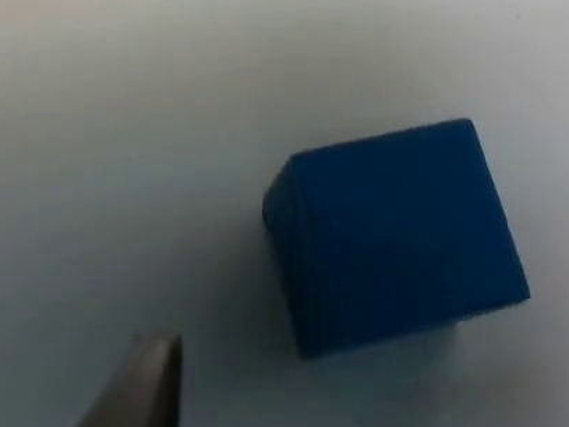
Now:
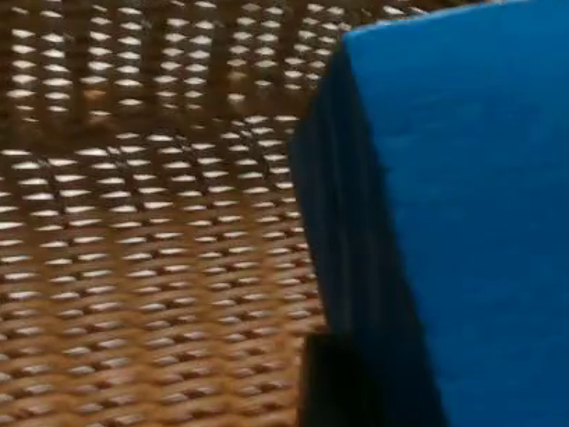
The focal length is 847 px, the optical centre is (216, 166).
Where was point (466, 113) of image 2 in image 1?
moved
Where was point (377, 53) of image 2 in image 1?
moved
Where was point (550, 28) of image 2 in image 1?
moved
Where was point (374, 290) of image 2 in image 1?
on the gripper
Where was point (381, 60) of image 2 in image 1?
moved
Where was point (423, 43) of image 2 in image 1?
moved
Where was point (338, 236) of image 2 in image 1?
on the gripper
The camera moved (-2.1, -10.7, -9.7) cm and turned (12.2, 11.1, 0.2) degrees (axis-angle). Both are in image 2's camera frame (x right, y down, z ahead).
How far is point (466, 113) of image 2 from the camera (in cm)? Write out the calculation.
Same point in image 1: it moved, so can't triangulate
Depth ≈ 9.2 cm
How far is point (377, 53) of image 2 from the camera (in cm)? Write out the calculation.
Same point in image 1: it moved, so can't triangulate
Depth ≈ 9.4 cm
